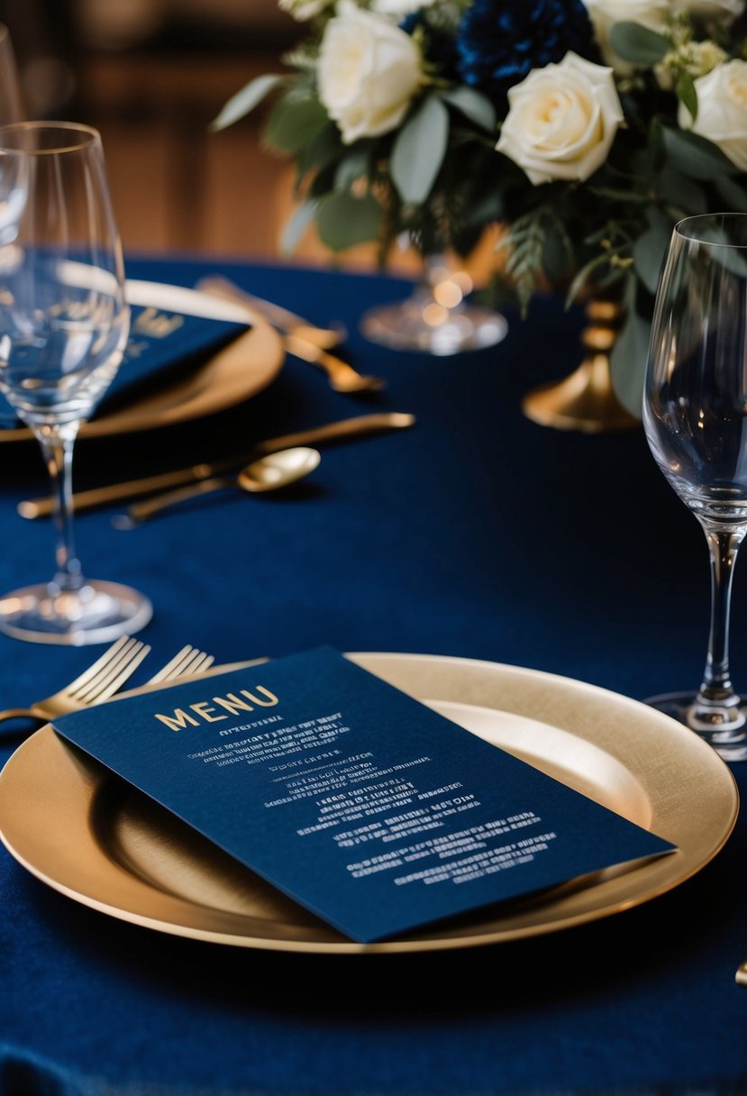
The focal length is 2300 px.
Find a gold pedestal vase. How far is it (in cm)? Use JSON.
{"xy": [586, 381], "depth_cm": 145.5}
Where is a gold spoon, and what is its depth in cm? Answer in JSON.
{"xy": [245, 480], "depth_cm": 133.9}
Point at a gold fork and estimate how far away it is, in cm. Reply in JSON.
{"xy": [183, 665], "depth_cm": 111.2}
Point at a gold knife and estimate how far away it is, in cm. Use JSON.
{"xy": [223, 463], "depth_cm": 136.5}
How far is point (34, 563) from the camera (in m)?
1.248
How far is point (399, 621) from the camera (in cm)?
117.7
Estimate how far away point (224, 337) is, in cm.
148.3
